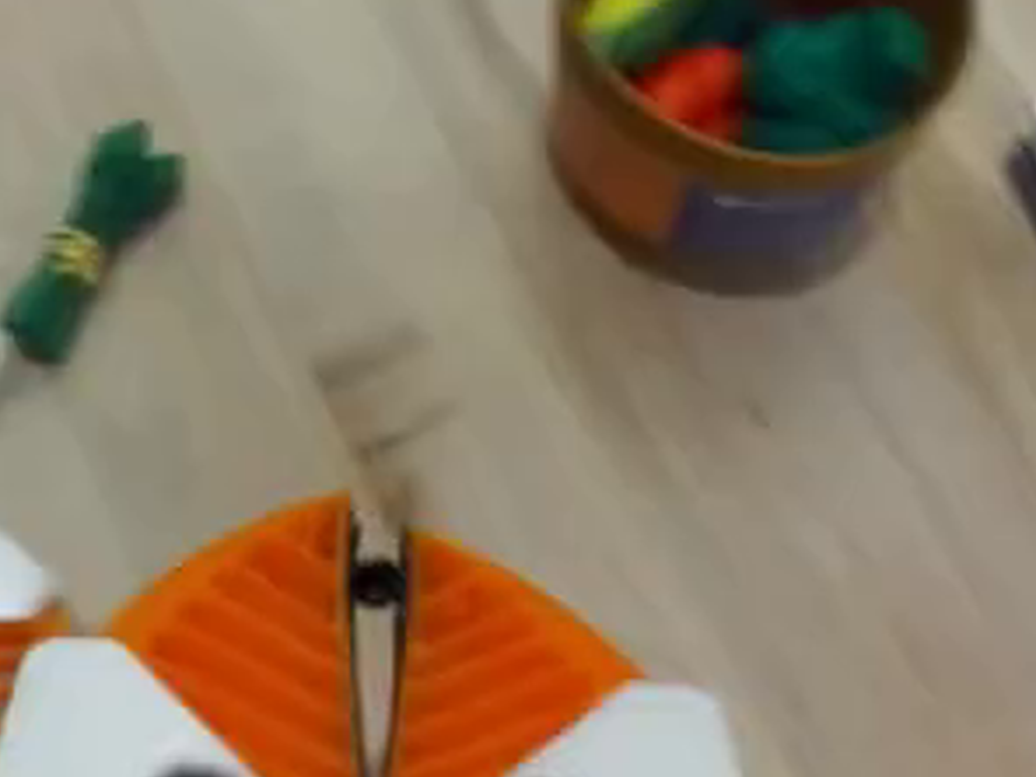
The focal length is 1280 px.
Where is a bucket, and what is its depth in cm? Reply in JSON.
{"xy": [757, 50], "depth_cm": 44.3}
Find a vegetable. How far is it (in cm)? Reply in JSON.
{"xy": [82, 243], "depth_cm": 47.7}
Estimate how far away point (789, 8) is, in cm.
50.0
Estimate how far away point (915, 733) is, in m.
0.442
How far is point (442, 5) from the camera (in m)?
0.539
